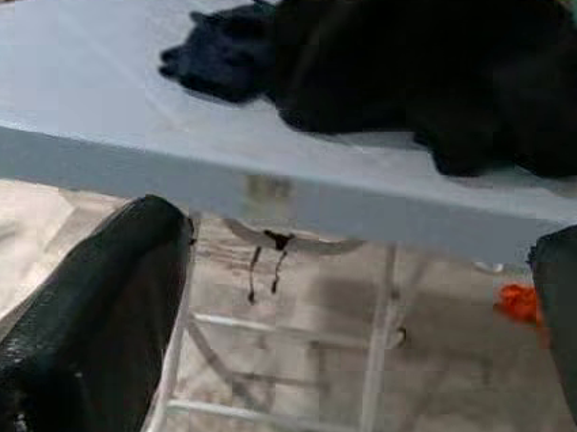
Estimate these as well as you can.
Prompt: How far away does the surface at (x=16, y=57) sit from the point where this was shot?
A) 33 cm B) 47 cm
Response: B

Prompt: Depth reading at the surface at (x=99, y=188)?
A) 72 cm B) 18 cm C) 36 cm D) 9 cm
Response: C

Prompt: closer one? the surface at (x=175, y=188) / the surface at (x=228, y=397)
A) the surface at (x=228, y=397) B) the surface at (x=175, y=188)
Response: B

Prompt: Could you check if the surface at (x=292, y=121) is closer to the camera than 90 cm?
A) No B) Yes
Response: B

